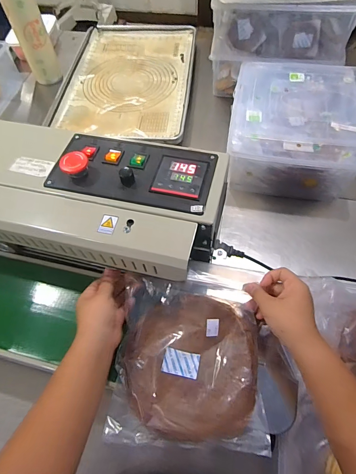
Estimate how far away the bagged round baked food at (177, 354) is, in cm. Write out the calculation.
Opposite edges: (179, 283), (179, 444)
Physical span ≈ 20.9 cm
Apparent span = 444 - 283 = 161 px
Focal length ≈ 310 px
Distance from the camera = focal length · physical span / apparent span = 310 · 20.9 / 161 = 40.2 cm
